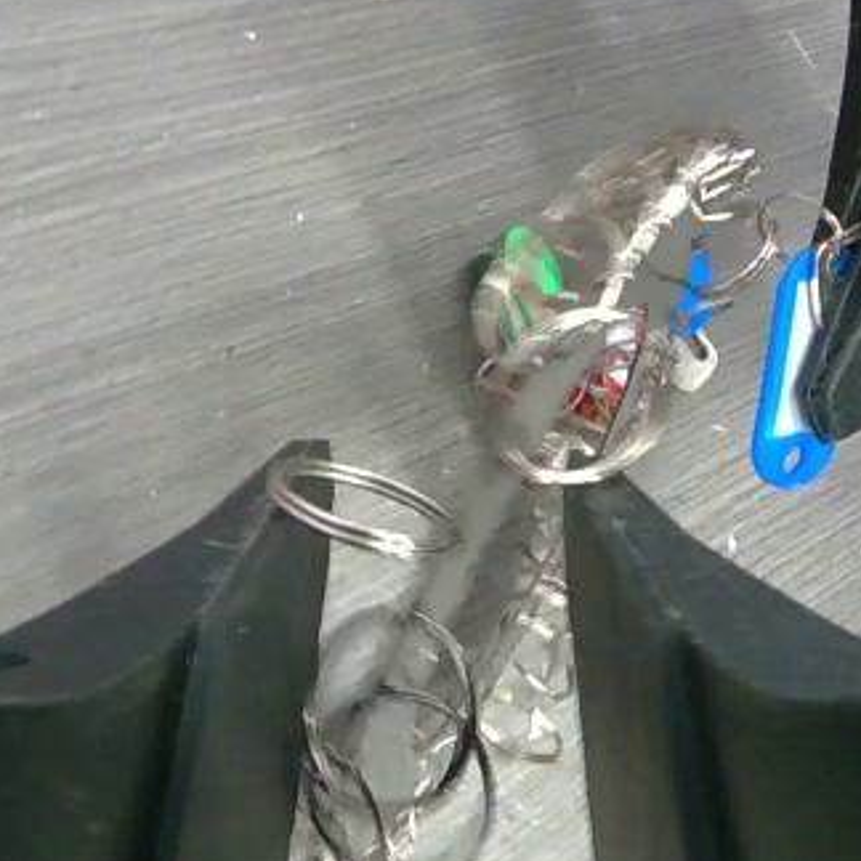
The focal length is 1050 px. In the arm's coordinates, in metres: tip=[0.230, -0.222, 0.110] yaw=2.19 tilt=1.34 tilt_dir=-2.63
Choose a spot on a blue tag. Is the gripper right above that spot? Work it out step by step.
Blue tag: at (793, 373)
Where the gripper would land: (260, 592)
Gap right in the picture ≈ 0.076 m
Gap up in the picture ≈ 0.032 m
Picture right, in the arm's axes = (cos(yaw), sin(yaw)) = (cos(2.19), sin(2.19)) = (-0.580, 0.814)
Picture up, in the arm's axes = (-sin(yaw), cos(yaw)) = (-0.814, -0.580)
Move = gap right × picture right + gap up × picture up = 0.076 × (-0.580, 0.814) + 0.032 × (-0.814, -0.580) = (-0.070, 0.043) m
New position = tip + move = (0.230, -0.222) + (-0.070, 0.043) = (0.160, -0.179) m
Length of the move = √((-0.070)² + 0.043²) = 0.082 m
Lined up (within 0.02 m)? 0.082 ≥ 0.02, so no
